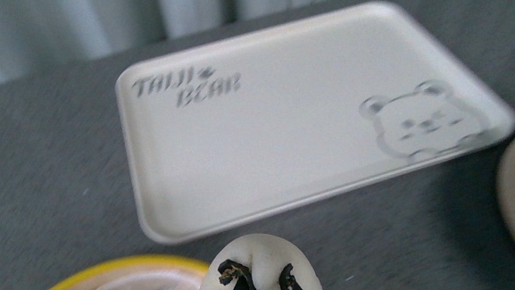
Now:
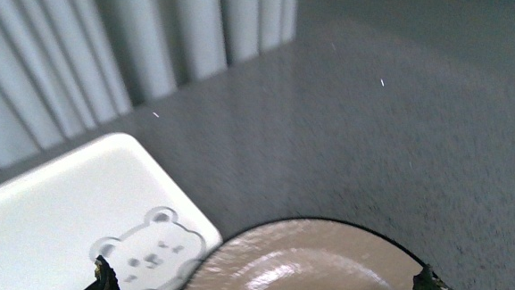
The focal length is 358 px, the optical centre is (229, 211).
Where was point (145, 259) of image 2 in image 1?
[420, 124]
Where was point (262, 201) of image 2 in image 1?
out of view
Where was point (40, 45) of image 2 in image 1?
out of view
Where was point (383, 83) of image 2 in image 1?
out of view
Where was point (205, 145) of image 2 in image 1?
[483, 31]
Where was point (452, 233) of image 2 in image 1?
out of view
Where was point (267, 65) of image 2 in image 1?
out of view
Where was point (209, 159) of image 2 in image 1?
[488, 45]
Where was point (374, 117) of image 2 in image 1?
out of view
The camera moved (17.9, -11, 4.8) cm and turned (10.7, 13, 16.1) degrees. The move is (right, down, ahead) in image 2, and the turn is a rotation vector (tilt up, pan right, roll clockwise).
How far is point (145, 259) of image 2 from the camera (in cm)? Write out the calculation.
In image 1: (420, 124)
Lens distortion: small
Corrected for the turn = (420, 124) rotated by (-10.7, -13, -16.1) degrees = (303, 163)
Disparity in x = 303 - 145 = 158 px
Pixels from centre = 303 - 229 = 74 px
Depth = (focal length * move right - pixels from centre * move ahead) / disparity = (358 * 17.9 - 74 * 4.8) / 158 = (6408.2 - 355.2) / 158 = 6053 / 158 = 38.3 cm
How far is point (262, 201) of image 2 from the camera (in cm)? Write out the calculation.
In image 1: out of view, so can't triangulate
Depth ~ 40.9 cm
